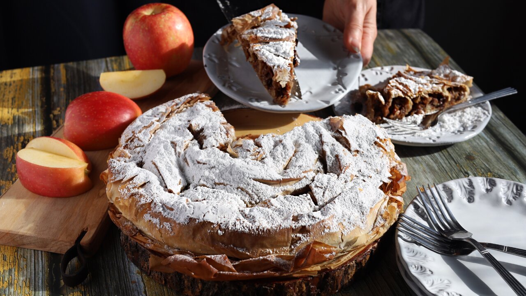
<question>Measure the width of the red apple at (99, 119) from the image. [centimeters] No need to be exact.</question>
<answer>8 cm.</answer>
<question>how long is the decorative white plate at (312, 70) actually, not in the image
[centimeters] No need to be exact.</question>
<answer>18 cm.</answer>
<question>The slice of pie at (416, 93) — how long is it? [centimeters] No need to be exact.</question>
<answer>13 cm.</answer>
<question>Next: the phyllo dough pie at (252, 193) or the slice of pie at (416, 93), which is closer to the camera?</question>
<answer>The phyllo dough pie.</answer>
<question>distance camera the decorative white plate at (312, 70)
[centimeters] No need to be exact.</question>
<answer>78 cm.</answer>
